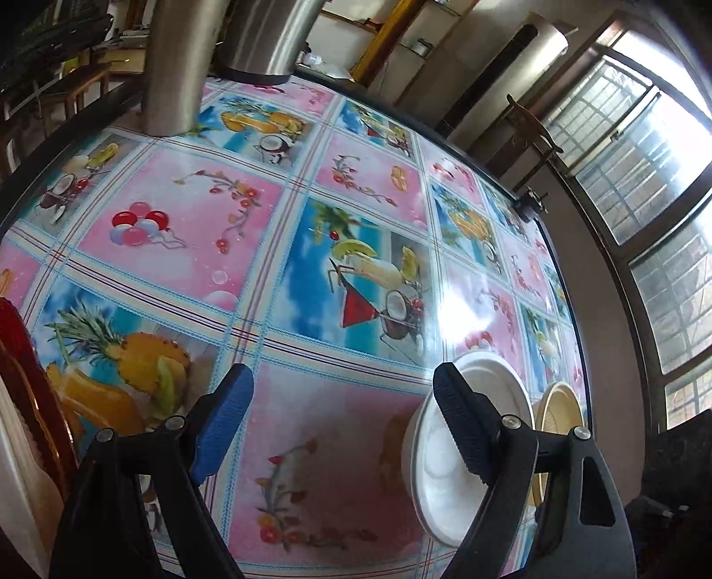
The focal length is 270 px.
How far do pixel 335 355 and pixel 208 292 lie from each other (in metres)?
0.087

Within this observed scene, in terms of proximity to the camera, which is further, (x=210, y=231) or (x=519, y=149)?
(x=519, y=149)

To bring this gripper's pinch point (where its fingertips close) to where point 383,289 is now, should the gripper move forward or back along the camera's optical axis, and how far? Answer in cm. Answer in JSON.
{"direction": "forward", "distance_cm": 8.0}

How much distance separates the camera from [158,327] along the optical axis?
0.421ft

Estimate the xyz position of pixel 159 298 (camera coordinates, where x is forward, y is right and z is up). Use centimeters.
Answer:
(13.5, -10.6, -0.4)

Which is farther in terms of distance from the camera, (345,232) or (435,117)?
(435,117)

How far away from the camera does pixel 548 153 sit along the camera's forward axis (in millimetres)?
1132

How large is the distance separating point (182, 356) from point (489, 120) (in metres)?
2.027

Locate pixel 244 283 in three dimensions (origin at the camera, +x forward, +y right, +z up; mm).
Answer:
(165, -61, 6)

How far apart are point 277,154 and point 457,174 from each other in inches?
12.94

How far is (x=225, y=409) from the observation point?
82 millimetres

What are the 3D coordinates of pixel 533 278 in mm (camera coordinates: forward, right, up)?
(377, 319, 23)

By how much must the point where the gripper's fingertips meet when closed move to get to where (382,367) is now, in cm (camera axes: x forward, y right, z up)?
(4.8, 2.8, -1.6)

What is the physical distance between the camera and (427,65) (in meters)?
1.422

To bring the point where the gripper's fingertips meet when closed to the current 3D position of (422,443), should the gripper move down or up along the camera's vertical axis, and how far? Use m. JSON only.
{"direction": "down", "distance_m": 0.037}

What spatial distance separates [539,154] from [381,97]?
1250mm

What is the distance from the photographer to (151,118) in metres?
0.168

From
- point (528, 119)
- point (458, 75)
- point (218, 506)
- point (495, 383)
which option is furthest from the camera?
point (458, 75)

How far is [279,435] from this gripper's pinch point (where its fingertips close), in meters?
0.054

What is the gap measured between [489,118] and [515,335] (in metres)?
1.827

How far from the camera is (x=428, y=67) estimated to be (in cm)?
143.8

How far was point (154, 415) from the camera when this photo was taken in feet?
0.350

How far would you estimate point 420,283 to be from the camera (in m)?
0.232

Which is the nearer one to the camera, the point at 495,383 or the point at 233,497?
the point at 233,497

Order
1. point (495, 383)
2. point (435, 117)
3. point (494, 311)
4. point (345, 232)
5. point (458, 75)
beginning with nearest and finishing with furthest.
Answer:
point (495, 383) < point (345, 232) < point (494, 311) < point (458, 75) < point (435, 117)

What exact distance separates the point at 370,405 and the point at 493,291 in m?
0.212

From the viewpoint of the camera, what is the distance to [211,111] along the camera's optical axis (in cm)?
23.1
